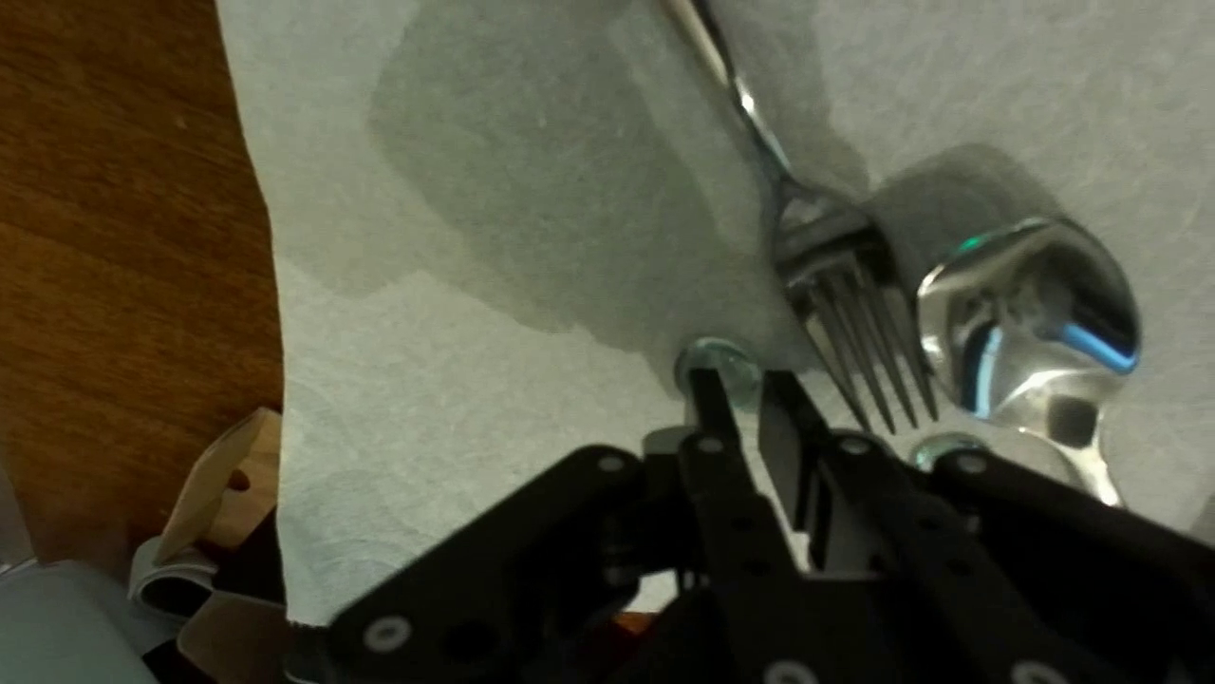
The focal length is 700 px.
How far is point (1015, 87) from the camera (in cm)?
13.2
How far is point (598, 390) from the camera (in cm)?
19.0
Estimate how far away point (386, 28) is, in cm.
15.1
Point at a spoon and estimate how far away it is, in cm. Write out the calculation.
Location: (1027, 300)
Opposite edges: (1001, 425), (1112, 258)
Size in the image = √((1112 − 1001)² + (425 − 258)²) = 201 px
Real size ≈ 3.9 cm
Distance = focal length × real size / size in the image = 700 × 3.9 / 201 = 13.6 cm
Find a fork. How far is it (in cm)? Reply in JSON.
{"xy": [832, 259], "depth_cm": 15.2}
